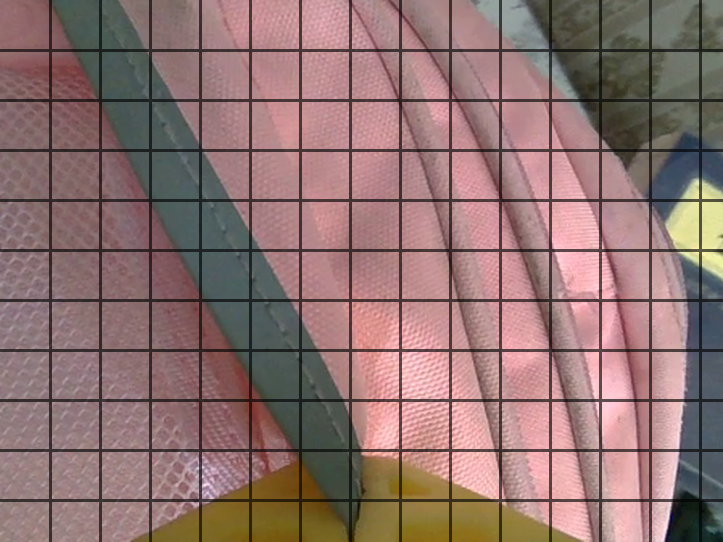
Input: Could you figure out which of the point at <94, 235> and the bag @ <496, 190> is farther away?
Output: The bag @ <496, 190>
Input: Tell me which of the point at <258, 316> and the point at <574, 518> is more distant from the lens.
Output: The point at <574, 518>
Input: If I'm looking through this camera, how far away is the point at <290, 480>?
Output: Approximately 8.1 cm
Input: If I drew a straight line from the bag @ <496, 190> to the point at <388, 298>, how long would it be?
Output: Approximately 4.2 cm
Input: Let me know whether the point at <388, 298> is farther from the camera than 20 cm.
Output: No
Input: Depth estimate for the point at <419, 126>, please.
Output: Approximately 13.5 cm
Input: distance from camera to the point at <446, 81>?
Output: Approximately 14.3 cm
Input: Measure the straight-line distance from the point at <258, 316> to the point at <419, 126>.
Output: Approximately 7.3 cm
